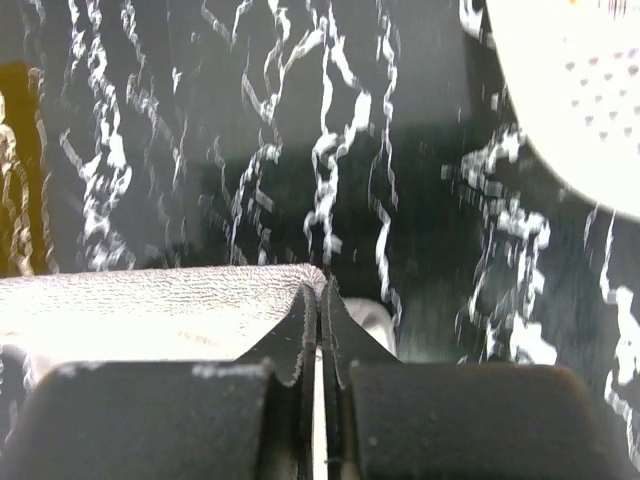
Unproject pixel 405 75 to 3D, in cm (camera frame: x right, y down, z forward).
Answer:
(5.5, -11.3, 26.1)

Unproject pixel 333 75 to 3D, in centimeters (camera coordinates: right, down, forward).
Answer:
(0.7, -11.9, 27.6)

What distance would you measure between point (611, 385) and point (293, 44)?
308 mm

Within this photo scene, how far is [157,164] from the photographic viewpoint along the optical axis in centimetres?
32.8

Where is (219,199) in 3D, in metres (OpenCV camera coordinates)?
(-0.083, -0.036, 0.311)

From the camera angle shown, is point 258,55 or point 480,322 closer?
point 480,322

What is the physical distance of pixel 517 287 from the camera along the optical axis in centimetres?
24.7

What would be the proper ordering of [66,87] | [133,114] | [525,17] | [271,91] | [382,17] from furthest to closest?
[66,87]
[133,114]
[271,91]
[382,17]
[525,17]

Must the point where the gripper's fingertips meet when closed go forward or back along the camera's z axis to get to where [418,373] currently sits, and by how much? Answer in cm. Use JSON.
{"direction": "back", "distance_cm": 11.6}

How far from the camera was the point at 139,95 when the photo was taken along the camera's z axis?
330mm

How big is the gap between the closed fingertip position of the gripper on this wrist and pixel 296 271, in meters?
0.013

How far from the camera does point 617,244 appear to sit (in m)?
0.229

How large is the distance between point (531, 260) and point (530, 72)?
0.114 meters

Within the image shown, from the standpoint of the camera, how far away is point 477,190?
251mm

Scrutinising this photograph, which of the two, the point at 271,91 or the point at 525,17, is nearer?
the point at 525,17

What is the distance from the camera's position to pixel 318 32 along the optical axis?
0.278m

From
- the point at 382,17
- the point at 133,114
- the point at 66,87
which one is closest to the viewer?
the point at 382,17

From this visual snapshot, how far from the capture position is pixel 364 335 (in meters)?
0.095

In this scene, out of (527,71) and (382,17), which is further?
(382,17)

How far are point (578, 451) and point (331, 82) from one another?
28.0 centimetres

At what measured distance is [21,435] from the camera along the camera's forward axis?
31 mm

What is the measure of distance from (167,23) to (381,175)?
8.63 inches

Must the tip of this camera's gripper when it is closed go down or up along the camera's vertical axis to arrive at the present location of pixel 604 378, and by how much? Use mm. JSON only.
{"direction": "down", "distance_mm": 62}

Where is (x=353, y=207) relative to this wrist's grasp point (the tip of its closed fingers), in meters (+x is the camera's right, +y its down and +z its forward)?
(0.023, -0.045, 0.128)

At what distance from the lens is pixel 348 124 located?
27.5 cm

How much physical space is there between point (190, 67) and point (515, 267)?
285 millimetres

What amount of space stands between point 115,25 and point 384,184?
0.273m
